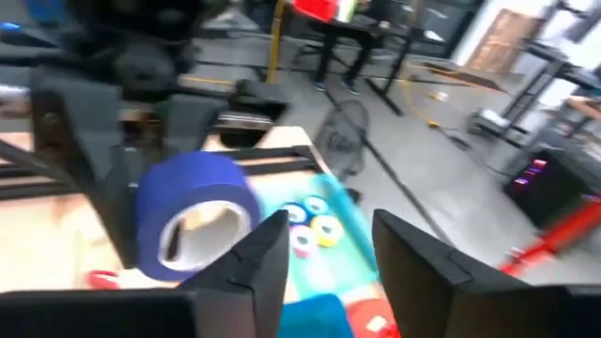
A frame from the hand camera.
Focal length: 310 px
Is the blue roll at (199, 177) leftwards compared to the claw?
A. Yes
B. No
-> A.
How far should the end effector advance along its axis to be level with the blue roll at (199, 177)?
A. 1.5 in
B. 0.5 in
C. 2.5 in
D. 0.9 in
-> D.
